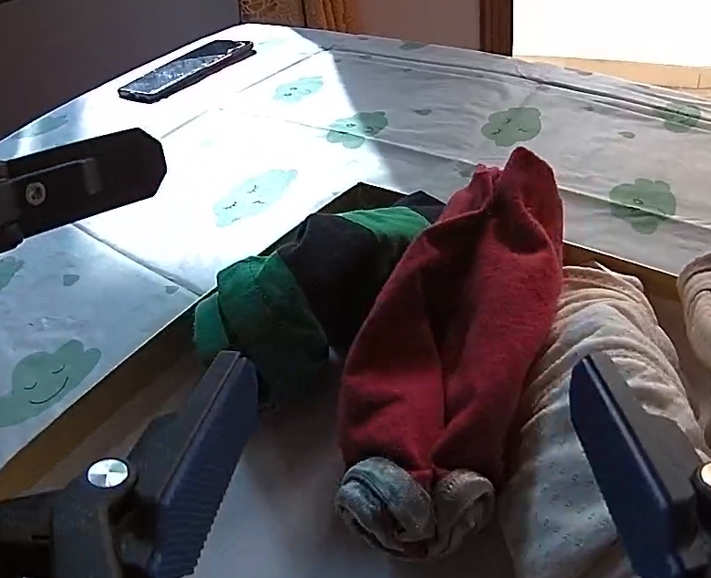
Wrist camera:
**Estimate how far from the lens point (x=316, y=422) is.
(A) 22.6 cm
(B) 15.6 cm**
(A) 22.6 cm

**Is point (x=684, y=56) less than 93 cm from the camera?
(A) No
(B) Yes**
(A) No

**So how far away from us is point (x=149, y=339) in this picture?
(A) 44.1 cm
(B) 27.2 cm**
(B) 27.2 cm

